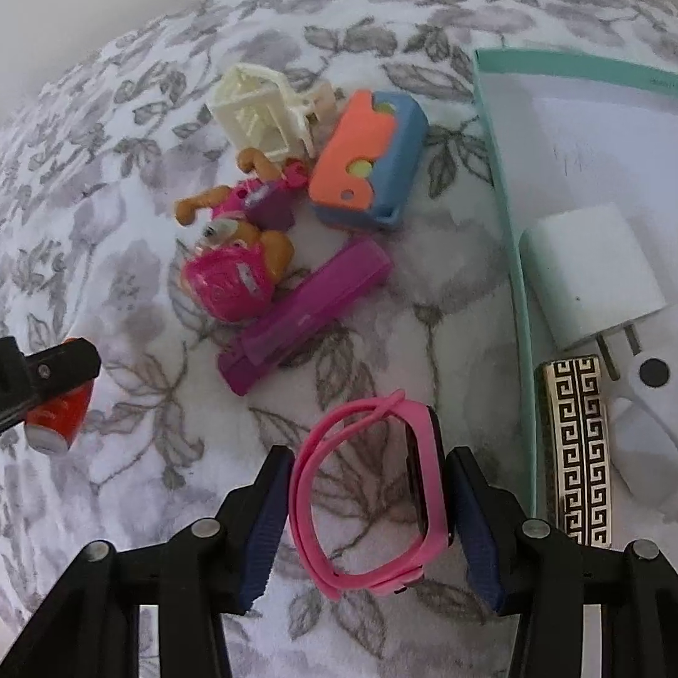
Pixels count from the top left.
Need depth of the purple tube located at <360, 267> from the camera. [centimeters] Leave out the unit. 14.5
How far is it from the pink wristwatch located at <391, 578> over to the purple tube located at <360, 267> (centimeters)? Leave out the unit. 11.1
